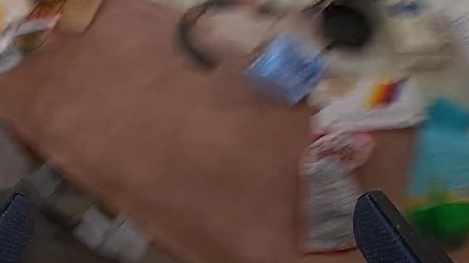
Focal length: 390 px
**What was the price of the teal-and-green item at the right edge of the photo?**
The photo does not show what the item cost, so I cannot tell.

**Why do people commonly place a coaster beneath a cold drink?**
A coaster protects the furniture from moisture that forms on the outside of the glass.

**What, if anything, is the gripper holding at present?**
Nothing

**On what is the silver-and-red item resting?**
The brown surface

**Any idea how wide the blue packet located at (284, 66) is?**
9.5 centimeters.

